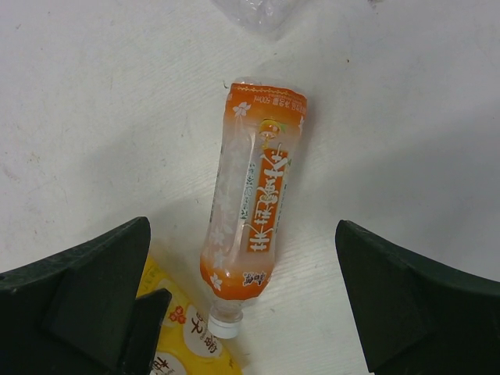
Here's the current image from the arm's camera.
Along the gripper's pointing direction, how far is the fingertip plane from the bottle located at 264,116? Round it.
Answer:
approx. 10 centimeters
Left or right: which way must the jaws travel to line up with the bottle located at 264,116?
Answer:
right
